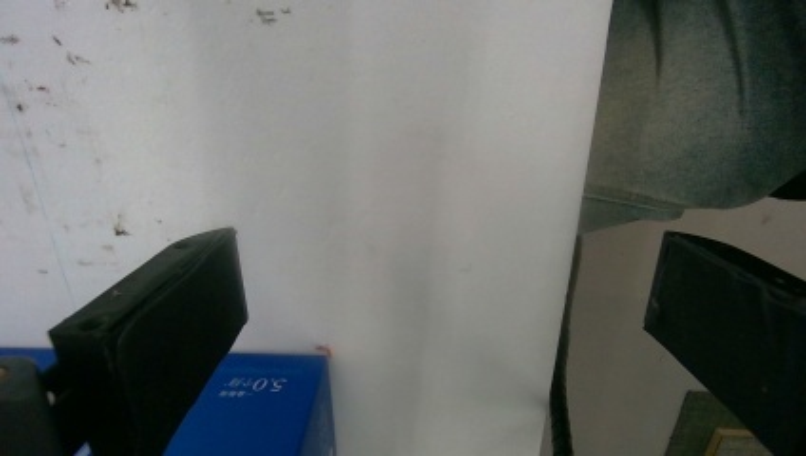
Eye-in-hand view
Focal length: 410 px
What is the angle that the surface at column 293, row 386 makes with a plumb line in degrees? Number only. 3
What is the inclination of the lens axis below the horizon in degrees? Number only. 70
